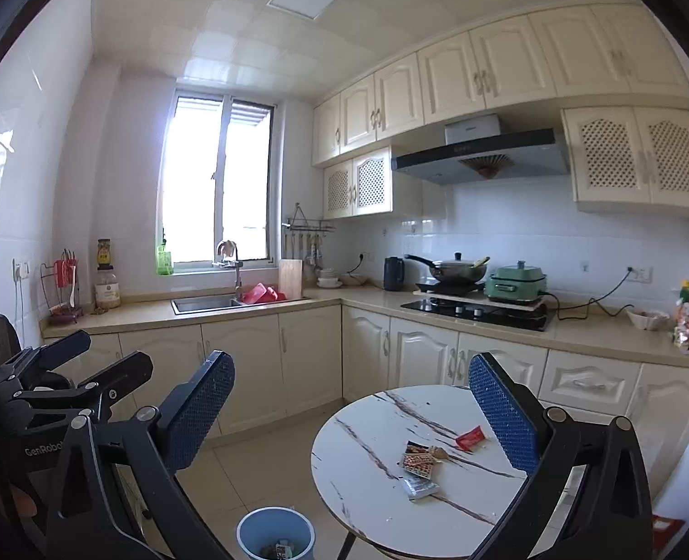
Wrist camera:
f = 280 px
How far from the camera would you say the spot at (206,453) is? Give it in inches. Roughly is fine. Estimated at 50 inches.
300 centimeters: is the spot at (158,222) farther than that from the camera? Nope
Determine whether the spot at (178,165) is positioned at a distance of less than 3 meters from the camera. Yep
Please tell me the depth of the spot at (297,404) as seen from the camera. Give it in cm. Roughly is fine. About 171 centimeters from the camera.
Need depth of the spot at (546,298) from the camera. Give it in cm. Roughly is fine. I'd say 130 centimeters.
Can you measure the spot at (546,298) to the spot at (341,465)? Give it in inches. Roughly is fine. Straight line: 57 inches.
